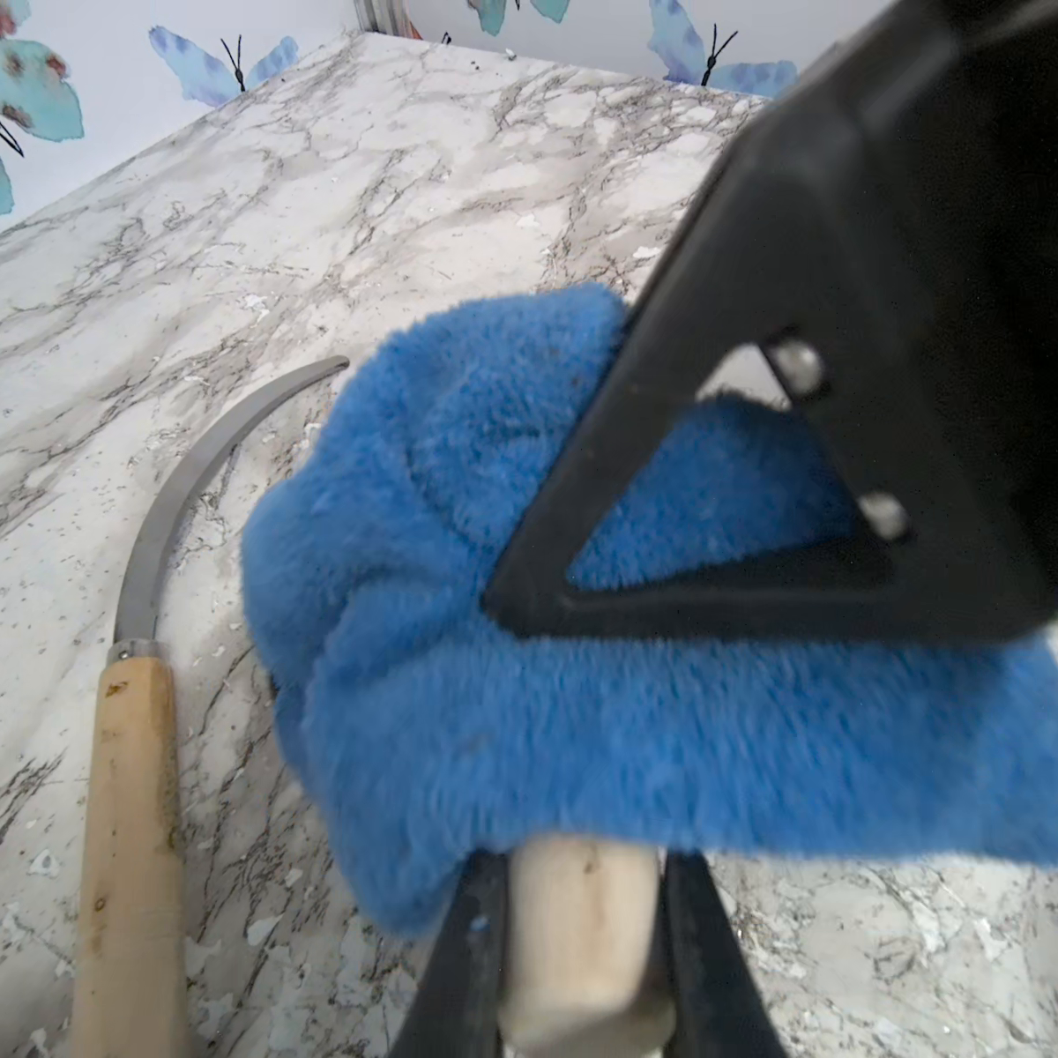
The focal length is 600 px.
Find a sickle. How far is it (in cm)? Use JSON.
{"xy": [584, 942], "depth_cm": 7.4}
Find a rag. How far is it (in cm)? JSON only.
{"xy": [622, 733], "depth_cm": 8.2}
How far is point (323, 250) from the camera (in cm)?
35.6
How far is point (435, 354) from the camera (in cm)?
9.1
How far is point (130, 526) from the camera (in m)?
0.249
